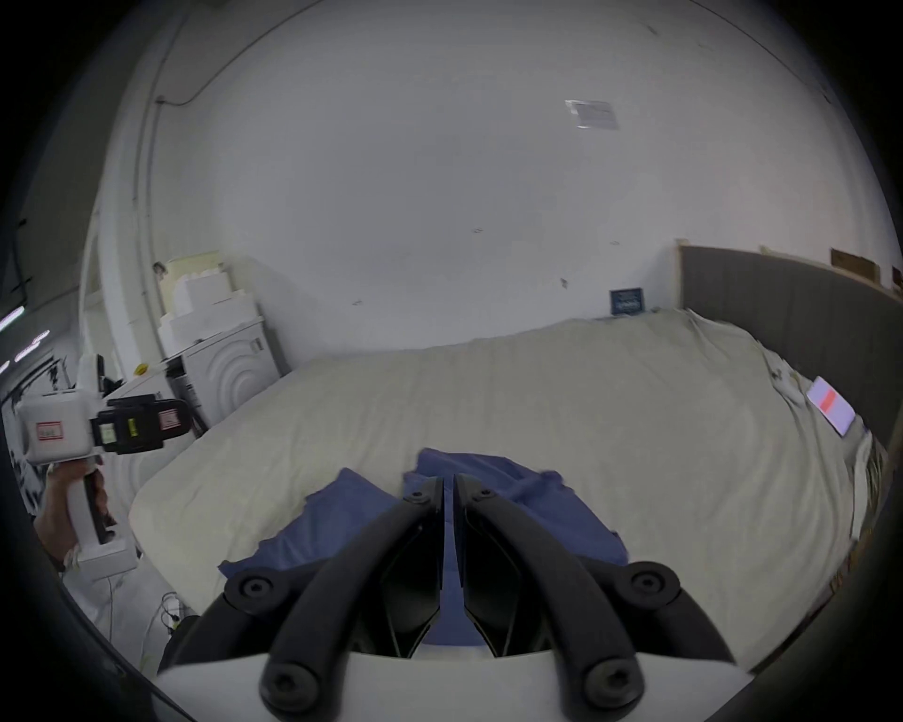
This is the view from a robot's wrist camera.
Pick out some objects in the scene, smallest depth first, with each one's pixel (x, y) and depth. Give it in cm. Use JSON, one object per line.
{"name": "blue cloth", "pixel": [332, 516], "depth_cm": 37.7}
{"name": "dark blue box", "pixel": [627, 302], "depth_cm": 106.4}

